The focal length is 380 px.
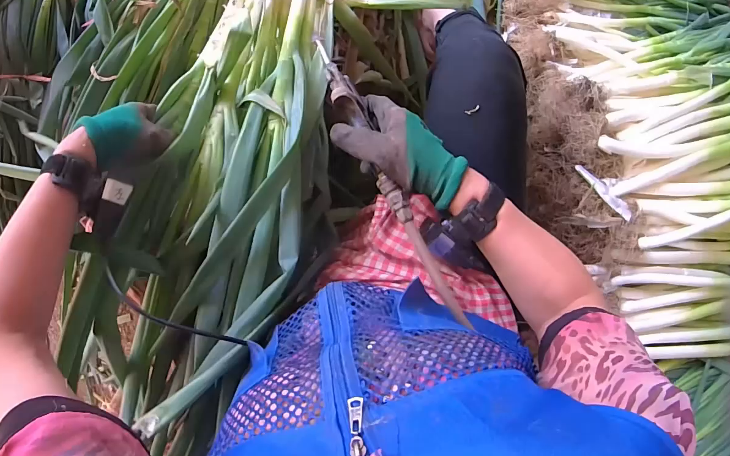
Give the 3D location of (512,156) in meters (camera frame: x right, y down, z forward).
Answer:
(0.176, -0.078, 0.415)

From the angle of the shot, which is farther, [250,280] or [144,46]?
[144,46]

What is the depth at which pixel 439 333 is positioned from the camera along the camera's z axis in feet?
0.924

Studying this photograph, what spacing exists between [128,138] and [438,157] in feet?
1.030

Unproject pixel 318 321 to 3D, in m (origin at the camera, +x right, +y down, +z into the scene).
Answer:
(-0.041, 0.088, 0.347)

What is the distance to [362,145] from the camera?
36.4 cm

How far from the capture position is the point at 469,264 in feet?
1.326

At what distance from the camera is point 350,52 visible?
589mm

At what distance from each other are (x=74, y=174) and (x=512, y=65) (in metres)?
0.485

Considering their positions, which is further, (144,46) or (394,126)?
(144,46)

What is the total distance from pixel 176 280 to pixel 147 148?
0.157 metres

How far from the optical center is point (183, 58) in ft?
1.812

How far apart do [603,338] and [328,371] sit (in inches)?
8.88

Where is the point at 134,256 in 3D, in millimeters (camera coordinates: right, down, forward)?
(-251, 37, 360)

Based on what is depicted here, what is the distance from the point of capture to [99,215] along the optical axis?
0.955 feet

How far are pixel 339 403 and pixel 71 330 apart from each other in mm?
270

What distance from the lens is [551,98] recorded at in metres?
0.641

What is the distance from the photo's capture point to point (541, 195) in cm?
71.0

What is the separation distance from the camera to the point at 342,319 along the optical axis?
342mm

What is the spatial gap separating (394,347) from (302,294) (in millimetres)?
169
